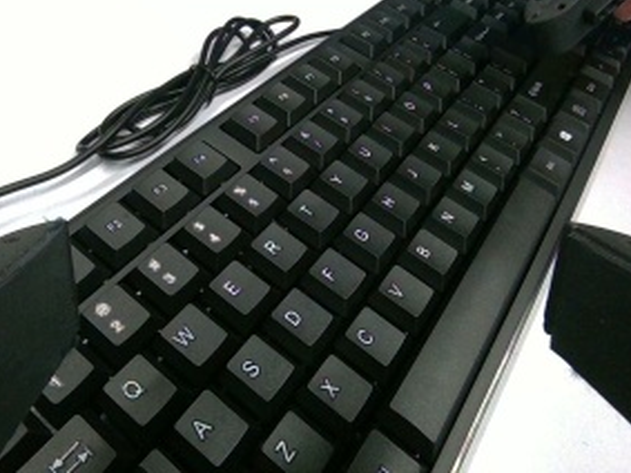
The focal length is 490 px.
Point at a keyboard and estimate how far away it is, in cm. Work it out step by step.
Location: (311, 259)
Opposite edges: (154, 158), (521, 320)
Span in the image = √((521 - 154)² + (320 - 158)²) = 401 px
True span ≈ 13.2 cm
Distance = focal length × true span / span in the image = 490 × 13.2 / 401 = 16.1 cm
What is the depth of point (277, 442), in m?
0.117
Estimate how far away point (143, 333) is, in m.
0.129
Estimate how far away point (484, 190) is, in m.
0.179
